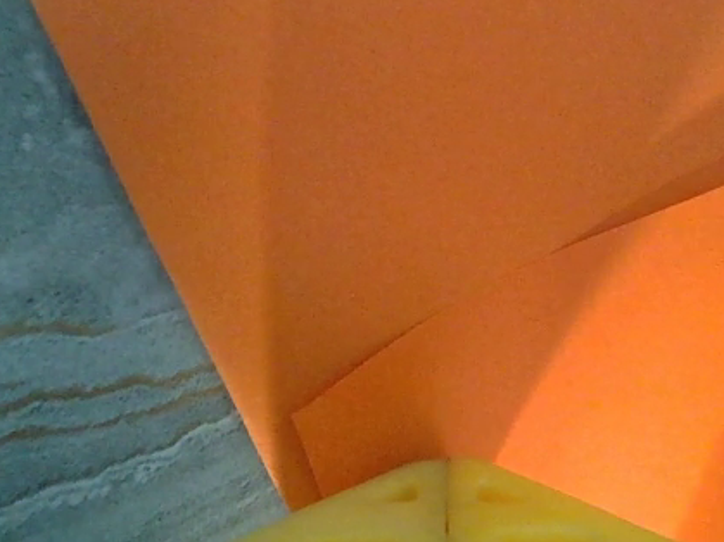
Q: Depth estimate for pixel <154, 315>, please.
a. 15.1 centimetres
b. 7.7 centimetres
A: b
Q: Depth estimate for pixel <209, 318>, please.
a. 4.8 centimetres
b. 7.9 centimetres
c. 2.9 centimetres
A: b
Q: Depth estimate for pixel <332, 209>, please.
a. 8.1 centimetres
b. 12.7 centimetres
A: a
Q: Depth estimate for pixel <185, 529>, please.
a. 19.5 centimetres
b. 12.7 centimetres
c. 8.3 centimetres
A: c
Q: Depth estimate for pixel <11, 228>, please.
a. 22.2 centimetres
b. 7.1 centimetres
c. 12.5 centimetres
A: b
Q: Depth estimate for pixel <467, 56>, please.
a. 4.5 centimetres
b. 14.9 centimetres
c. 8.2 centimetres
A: c
